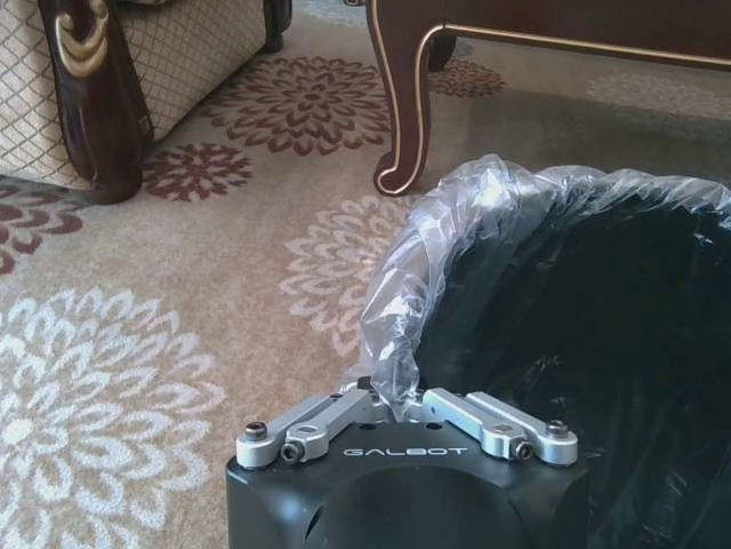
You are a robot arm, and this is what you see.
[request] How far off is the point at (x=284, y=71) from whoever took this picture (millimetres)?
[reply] 1289 millimetres
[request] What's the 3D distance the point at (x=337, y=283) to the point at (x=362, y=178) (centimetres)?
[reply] 30.2 centimetres
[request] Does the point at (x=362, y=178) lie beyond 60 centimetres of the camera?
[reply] Yep
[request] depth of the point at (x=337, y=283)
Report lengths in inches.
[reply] 28.1 inches
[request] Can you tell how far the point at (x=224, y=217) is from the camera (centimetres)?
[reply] 81.1 centimetres
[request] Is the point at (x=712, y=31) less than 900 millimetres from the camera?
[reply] Yep
